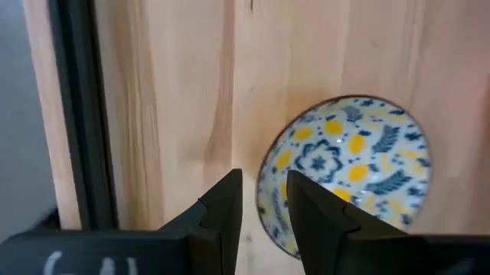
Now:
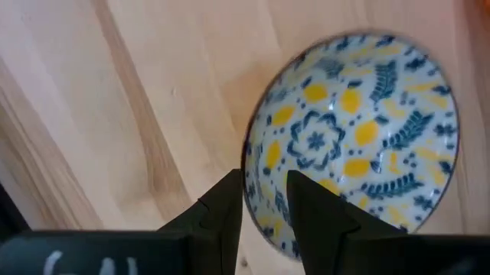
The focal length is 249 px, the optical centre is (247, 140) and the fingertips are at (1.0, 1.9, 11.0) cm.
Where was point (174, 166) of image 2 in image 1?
[229, 144]
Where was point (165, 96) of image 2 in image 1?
[246, 90]
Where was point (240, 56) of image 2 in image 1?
[310, 80]
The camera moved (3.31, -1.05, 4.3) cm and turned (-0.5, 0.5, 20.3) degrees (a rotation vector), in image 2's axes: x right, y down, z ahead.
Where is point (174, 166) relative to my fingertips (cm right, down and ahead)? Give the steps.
Same point in image 1: (229, 144)
Lens distortion: small
With the camera's turn undone = (229, 144) rotated by (0.5, -0.5, -20.3) degrees = (229, 148)
Disparity in x = 229 - 174 = 55 px
Pixels from centre = 229 - 247 = -18 px
Depth = (focal length * move right - pixels from centre * move ahead) / disparity = (249 * 3.31 - (-18) * 4.3) / 55 = (824.19 - (-77.4)) / 55 = 901.59 / 55 = 16.4 cm
Right of the camera = (x - centre x) * depth / focal length = (174 - 247) * 16.4 / 249 = -4.8 cm
Down from the camera = (y - centre y) * depth / focal length = (166 - 140) * 16.4 / 249 = 1.7 cm
Offset = (right, down, depth) - fingertips = (-4.8, 1.7, 16.4) - (1.0, 1.9, 11.0) = (-5.8, -0.2, 5.4) cm
Is that point where the fingertips would close? no
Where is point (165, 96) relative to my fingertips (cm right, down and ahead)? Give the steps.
Same point in image 1: (246, 90)
Lens distortion: small
With the camera's turn undone = (246, 90) rotated by (0.5, -0.5, -20.3) degrees = (226, 92)
Disparity in x = 226 - 165 = 61 px
Pixels from centre = 226 - 247 = -21 px
Depth = (focal length * move right - pixels from centre * move ahead) / disparity = (249 * 3.31 - (-21) * 4.3) / 61 = (824.19 - (-90.3)) / 61 = 914.49 / 61 = 15.0 cm
Right of the camera = (x - centre x) * depth / focal length = (165 - 247) * 15.0 / 249 = -4.9 cm
Down from the camera = (y - centre y) * depth / focal length = (96 - 140) * 15.0 / 249 = -2.7 cm
Offset = (right, down, depth) - fingertips = (-4.9, -2.7, 15.0) - (1.0, 1.9, 11.0) = (-5.9, -4.6, 4.0) cm
Is that point where the fingertips would close? no
